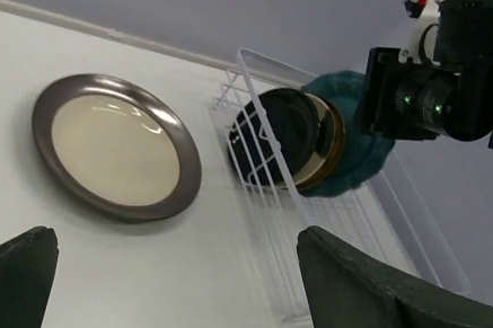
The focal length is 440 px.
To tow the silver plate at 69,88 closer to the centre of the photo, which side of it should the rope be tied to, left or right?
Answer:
Right
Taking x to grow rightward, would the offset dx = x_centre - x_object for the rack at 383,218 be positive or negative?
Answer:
Negative
